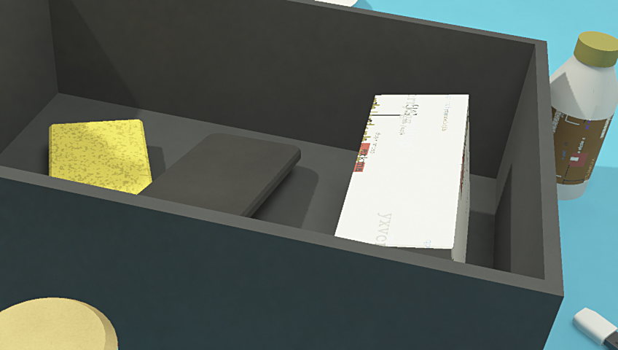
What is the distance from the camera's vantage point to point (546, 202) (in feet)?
1.334

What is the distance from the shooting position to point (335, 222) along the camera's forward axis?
1.844 feet

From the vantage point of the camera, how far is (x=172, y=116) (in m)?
0.652

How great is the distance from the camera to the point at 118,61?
63.4 centimetres

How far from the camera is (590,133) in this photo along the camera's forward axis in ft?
1.894

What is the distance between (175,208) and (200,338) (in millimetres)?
82

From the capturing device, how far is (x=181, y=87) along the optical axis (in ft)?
2.087

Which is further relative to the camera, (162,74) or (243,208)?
(162,74)

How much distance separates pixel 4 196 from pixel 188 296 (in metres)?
0.102

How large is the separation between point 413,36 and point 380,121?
9.3 centimetres

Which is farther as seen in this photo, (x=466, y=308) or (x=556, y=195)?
(x=556, y=195)

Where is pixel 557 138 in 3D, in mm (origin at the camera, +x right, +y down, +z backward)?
(182, -26, -587)

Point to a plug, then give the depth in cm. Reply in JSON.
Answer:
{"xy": [597, 328], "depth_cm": 49.4}

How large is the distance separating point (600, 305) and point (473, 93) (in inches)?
6.78

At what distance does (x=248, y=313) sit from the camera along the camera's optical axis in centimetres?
40.0

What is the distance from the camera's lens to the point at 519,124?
21.63 inches

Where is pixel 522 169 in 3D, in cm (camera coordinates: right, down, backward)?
(13.2, -0.3, -49.4)

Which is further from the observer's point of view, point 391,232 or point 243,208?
point 243,208

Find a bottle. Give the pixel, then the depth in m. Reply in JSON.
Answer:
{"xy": [582, 109], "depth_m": 0.566}
